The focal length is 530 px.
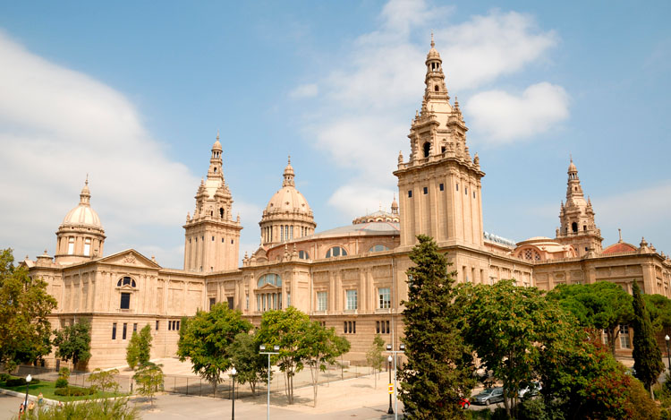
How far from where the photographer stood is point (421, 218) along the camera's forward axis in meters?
64.2

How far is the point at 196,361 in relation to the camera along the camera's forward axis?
1954 inches

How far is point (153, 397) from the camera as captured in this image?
161 feet

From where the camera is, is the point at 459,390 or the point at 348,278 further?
the point at 348,278

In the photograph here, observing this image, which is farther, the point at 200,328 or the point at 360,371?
the point at 360,371

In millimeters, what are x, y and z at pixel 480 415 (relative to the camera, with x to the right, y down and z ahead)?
(9947, 14018, 36219)

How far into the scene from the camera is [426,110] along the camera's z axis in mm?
67688

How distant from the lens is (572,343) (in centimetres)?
3425

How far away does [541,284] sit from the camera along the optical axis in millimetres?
79625

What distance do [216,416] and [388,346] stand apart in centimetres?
1388

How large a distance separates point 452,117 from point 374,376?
32.9 metres

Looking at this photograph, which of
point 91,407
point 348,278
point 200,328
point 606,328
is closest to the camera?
point 91,407

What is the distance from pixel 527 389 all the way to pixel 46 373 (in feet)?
206

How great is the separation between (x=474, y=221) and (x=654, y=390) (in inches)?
1049

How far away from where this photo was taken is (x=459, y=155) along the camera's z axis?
2530 inches

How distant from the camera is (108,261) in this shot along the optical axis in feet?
257

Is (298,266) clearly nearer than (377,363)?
No

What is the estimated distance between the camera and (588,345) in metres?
34.4

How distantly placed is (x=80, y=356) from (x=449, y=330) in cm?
5721

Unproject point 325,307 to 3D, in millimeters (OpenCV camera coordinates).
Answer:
(-1433, 13586, 73750)

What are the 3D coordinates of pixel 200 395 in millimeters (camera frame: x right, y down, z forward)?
(-12893, 17733, 50688)

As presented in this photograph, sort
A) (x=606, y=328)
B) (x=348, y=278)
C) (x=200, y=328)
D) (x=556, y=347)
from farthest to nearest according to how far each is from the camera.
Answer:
(x=348, y=278), (x=606, y=328), (x=200, y=328), (x=556, y=347)

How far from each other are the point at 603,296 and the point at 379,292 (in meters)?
25.8
